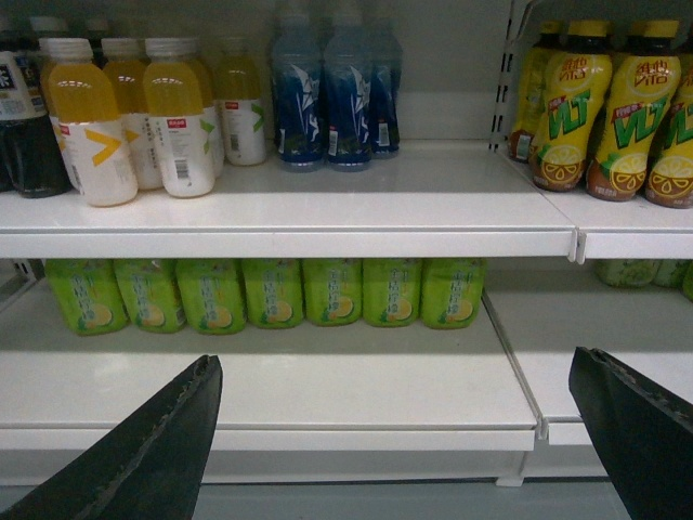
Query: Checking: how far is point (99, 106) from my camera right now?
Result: Around 19.3 inches.
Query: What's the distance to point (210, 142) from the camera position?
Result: Around 22.0 inches.
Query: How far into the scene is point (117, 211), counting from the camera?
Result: Around 20.9 inches.
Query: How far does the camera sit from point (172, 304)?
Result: Around 27.7 inches.
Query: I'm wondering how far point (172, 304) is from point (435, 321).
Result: Around 17.1 inches.
